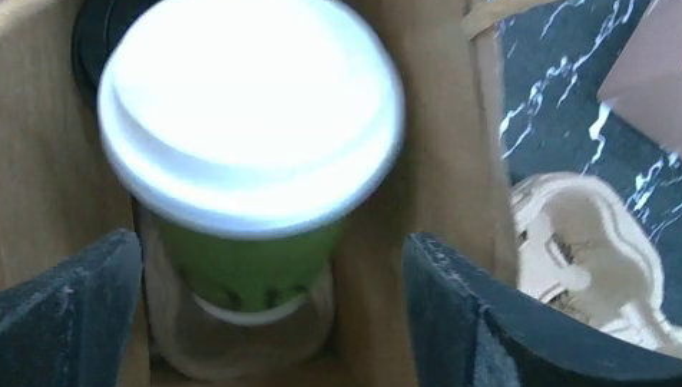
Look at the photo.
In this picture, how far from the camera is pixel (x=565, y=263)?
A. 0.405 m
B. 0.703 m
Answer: A.
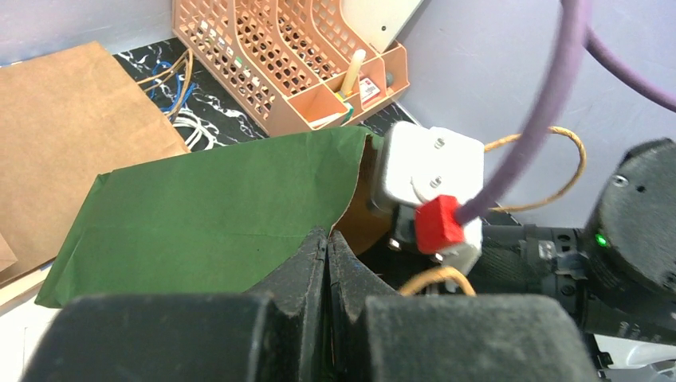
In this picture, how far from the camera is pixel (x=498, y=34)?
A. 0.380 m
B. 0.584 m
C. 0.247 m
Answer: B.
